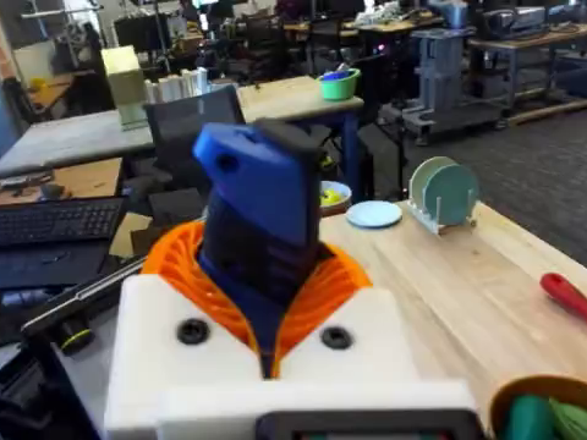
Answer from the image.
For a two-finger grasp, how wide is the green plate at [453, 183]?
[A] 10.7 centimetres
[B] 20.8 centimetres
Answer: A
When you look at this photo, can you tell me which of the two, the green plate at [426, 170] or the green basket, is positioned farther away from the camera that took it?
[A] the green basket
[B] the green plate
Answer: A
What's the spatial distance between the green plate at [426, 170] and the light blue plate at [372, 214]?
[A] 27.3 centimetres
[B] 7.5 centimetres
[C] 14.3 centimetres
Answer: C
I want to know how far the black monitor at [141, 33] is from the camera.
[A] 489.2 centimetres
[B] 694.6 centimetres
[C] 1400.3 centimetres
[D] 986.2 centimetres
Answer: A
